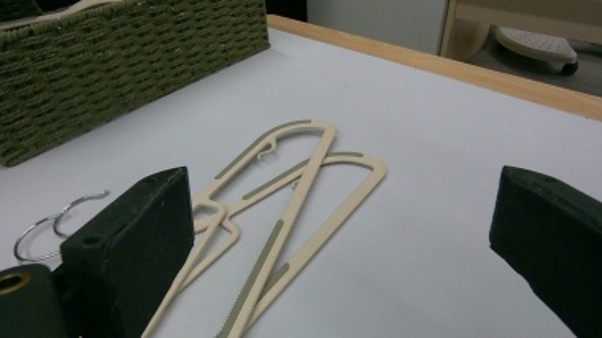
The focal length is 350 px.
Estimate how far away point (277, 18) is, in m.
0.690
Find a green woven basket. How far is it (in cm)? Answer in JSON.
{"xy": [69, 70], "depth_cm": 35.8}
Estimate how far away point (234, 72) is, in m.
0.490
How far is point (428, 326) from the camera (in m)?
0.210
